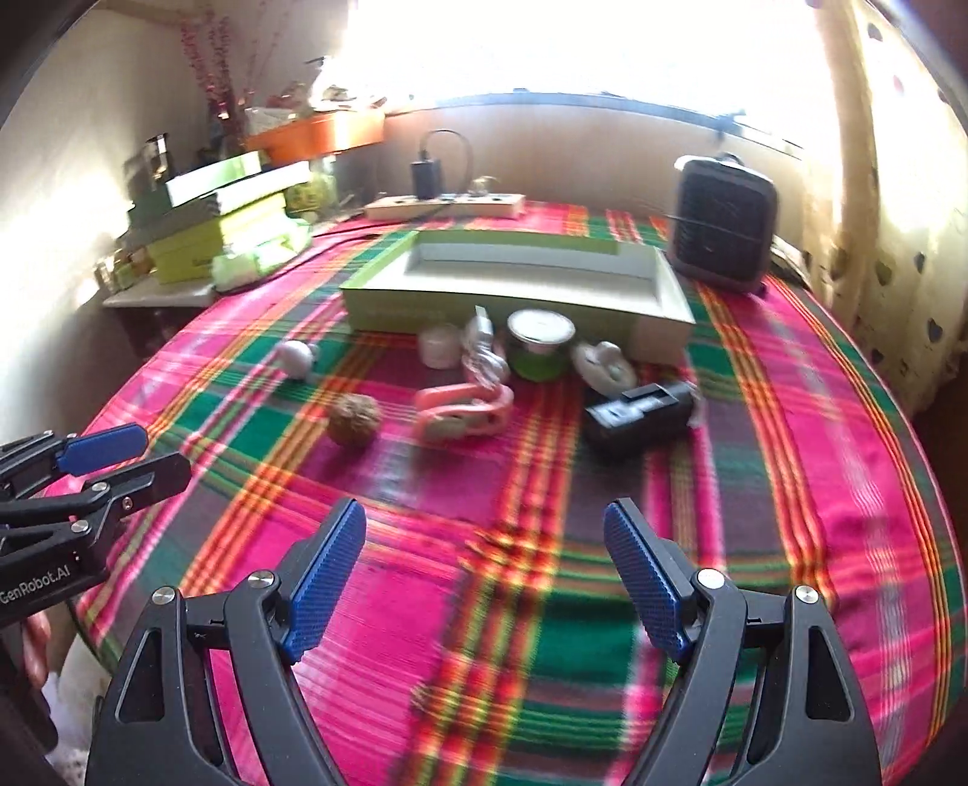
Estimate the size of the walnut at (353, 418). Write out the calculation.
Physical size ≈ 2.8 cm
Endpoints: (348, 449), (358, 394)
Size in pixels = √((358 - 348)² + (449 - 394)²) = 56 px
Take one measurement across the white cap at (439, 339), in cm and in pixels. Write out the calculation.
Physical size ≈ 2.8 cm
Endpoints: (439, 324), (439, 369)
Size in pixels = 369 - 324 = 45 px
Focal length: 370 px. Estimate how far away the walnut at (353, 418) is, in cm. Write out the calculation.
Distance from the camera = focal length · physical size / size in pixels = 370 · 2.8 / 56 = 18.5 cm
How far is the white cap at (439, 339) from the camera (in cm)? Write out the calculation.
Distance from the camera = focal length · physical size / size in pixels = 370 · 2.8 / 45 = 23.0 cm
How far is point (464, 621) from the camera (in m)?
0.12
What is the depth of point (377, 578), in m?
0.13
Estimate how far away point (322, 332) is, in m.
0.28
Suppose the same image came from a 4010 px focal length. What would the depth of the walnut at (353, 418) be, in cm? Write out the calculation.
Distance from the camera = focal length · physical size / size in pixels = 4010 · 2.8 / 56 = 200.5 cm
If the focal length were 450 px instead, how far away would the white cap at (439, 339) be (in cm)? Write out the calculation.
Distance from the camera = focal length · physical size / size in pixels = 450 · 2.8 / 45 = 28.0 cm
